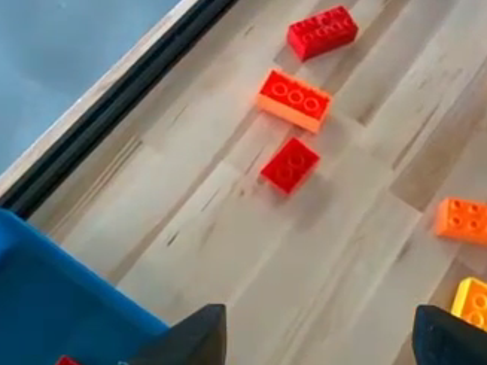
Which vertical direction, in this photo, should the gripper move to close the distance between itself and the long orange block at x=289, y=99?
up
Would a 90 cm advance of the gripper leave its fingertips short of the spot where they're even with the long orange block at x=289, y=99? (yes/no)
no
